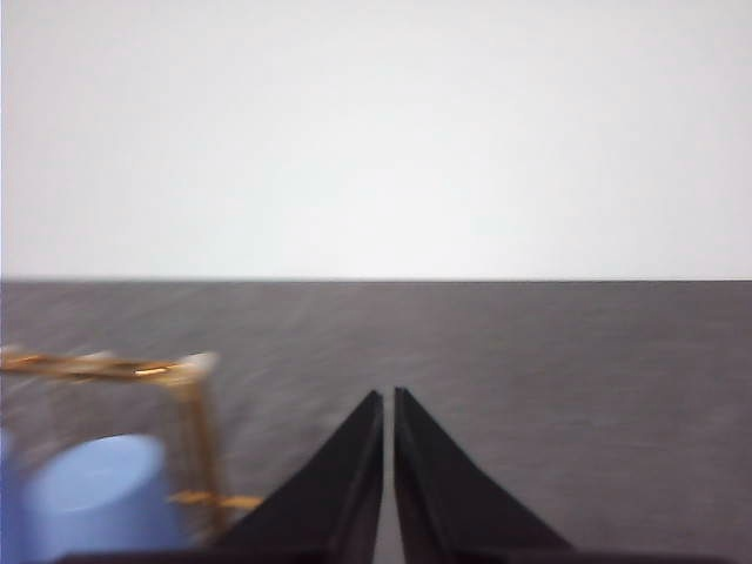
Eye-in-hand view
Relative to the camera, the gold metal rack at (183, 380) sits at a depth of 31.4 centimetres.
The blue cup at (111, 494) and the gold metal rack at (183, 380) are 8.0 centimetres apart.
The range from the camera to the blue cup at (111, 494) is 24.6 centimetres.
